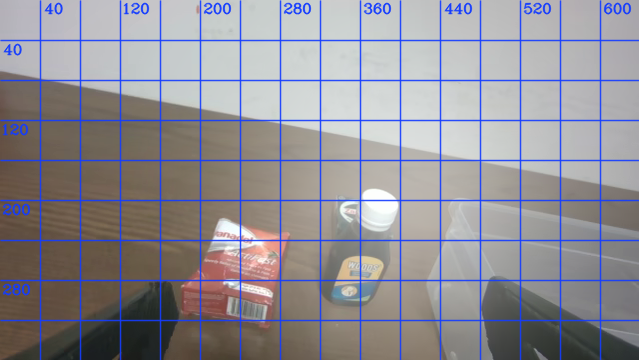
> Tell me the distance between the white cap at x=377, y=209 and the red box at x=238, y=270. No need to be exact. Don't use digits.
One hundred twenty millimetres.
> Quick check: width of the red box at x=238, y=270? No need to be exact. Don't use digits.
Sixty-three millimetres.
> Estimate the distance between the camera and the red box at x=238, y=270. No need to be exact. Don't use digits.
Two hundred fifty-seven millimetres.
